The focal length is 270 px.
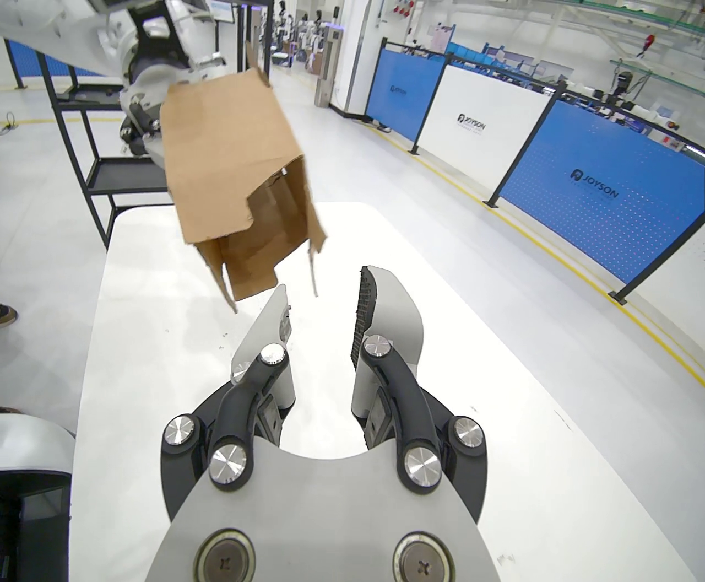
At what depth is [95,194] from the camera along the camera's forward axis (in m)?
1.103

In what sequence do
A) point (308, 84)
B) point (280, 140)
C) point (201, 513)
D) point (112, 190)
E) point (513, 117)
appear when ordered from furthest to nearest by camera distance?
point (308, 84)
point (513, 117)
point (112, 190)
point (280, 140)
point (201, 513)

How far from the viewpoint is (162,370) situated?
0.323 m

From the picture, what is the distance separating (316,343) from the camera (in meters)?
0.386

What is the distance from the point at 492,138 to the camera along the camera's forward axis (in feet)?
8.912

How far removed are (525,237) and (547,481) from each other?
2.744 m

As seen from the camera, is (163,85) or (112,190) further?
(112,190)

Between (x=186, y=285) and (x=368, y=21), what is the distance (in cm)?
472.9

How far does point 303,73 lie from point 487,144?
376.6cm

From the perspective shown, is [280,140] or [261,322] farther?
[280,140]

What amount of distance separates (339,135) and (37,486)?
13.094 ft

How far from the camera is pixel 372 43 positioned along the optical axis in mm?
3496

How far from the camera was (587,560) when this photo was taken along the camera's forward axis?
0.806ft

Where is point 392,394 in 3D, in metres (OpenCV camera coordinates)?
(0.018, 0.029, 0.074)

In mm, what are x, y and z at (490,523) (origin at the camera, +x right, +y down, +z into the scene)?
(176, 246, 265)

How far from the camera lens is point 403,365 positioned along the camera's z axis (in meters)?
0.081

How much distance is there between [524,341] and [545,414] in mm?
1389

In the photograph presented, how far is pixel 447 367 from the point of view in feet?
1.297

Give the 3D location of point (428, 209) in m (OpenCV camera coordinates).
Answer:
(0.931, -0.773, 2.422)

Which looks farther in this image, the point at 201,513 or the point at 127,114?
the point at 127,114

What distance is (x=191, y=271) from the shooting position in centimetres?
43.9

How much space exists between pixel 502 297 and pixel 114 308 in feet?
6.538

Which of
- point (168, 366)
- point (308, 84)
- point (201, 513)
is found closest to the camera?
point (201, 513)
